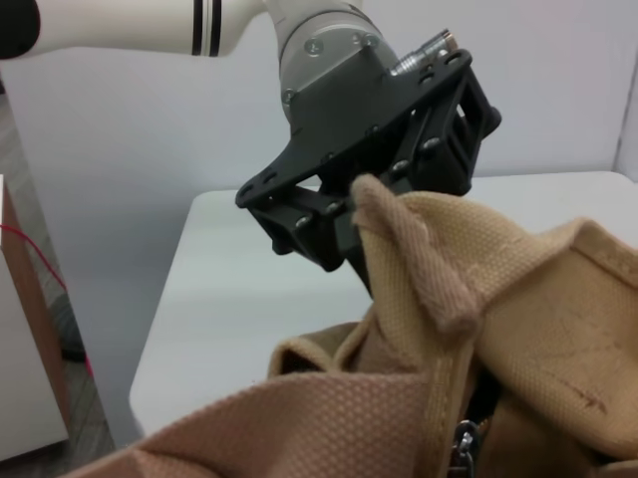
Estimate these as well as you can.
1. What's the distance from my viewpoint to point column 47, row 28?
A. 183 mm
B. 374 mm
B.
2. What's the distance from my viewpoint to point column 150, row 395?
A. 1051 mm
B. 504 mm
B.
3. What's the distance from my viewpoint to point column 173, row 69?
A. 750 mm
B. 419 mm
A.
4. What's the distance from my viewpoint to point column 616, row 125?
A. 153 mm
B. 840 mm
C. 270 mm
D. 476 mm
B.
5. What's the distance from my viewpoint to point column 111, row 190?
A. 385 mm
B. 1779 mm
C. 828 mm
C.
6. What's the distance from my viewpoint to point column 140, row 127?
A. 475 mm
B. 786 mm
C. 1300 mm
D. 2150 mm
B.
